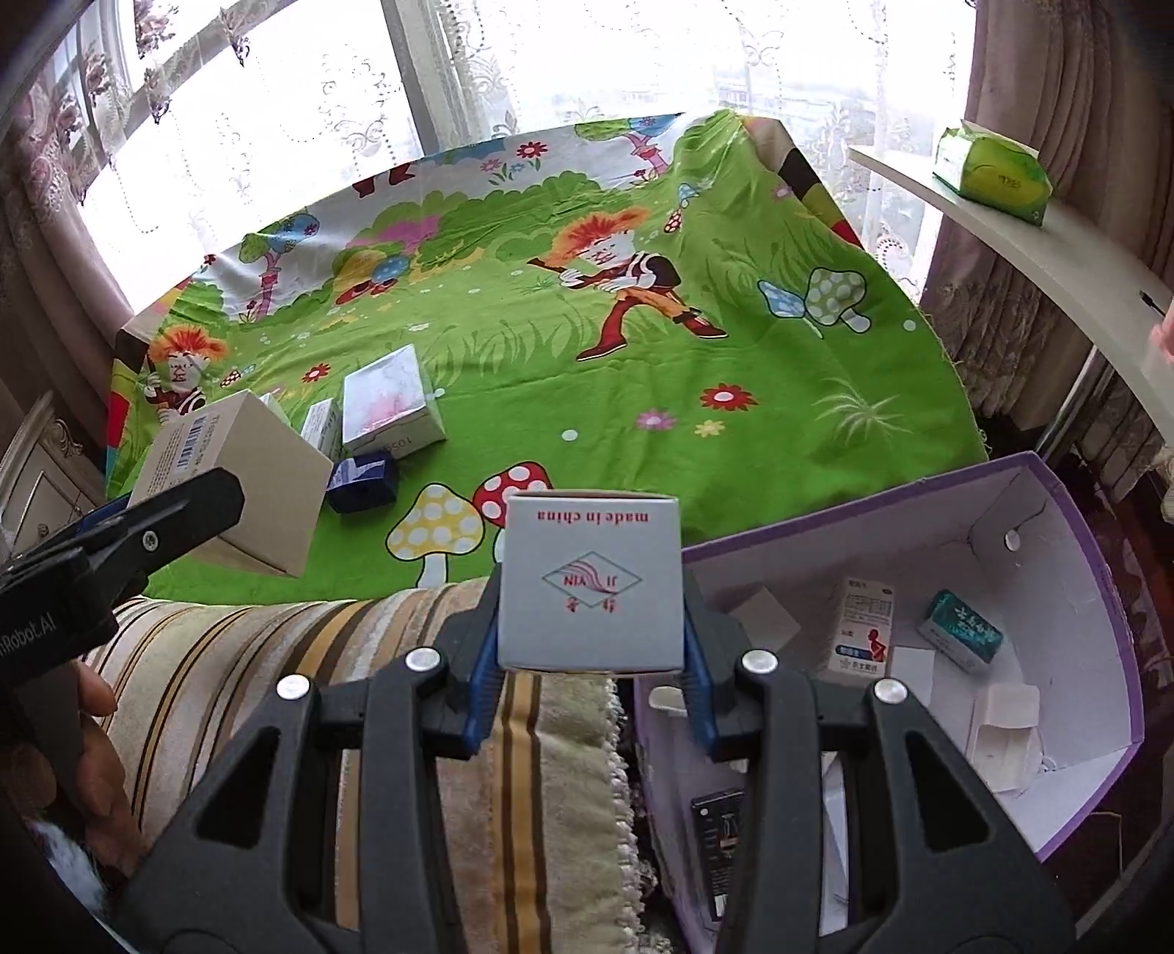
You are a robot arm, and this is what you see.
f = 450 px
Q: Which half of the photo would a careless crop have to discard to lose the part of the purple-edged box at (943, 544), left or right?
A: right
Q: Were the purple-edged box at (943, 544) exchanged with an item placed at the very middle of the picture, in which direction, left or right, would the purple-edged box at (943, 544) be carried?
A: left
